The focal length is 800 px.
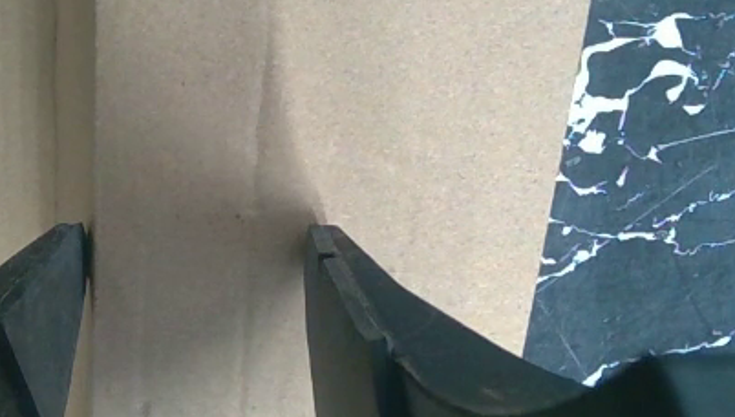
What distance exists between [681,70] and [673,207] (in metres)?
0.041

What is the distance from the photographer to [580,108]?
0.222 metres

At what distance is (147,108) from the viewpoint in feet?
0.429

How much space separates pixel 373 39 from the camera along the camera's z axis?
0.140 meters

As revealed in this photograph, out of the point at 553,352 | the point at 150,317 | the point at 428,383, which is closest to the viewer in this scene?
the point at 428,383

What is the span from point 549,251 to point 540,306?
0.017 meters

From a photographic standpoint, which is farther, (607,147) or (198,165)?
(607,147)

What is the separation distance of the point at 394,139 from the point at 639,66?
10.3 cm

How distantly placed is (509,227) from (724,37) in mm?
105

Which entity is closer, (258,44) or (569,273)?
(258,44)

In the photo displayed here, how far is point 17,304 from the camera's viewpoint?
95 mm

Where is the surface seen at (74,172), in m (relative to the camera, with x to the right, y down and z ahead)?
(-0.063, -0.007, 0.163)

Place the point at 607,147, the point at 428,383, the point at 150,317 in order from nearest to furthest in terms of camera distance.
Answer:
the point at 428,383
the point at 150,317
the point at 607,147

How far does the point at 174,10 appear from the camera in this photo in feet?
0.414

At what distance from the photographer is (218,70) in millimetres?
132

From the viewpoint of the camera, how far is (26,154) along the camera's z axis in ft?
0.567

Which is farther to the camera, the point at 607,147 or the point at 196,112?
the point at 607,147

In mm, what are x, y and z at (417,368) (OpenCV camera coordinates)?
(4, 15, 80)

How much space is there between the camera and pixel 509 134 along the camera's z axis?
6.14 inches

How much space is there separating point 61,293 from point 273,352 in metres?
0.050

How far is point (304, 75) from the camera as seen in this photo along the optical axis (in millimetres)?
138

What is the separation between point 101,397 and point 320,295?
5.8cm

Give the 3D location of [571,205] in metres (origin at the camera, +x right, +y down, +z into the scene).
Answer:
(0.055, -0.001, 0.233)
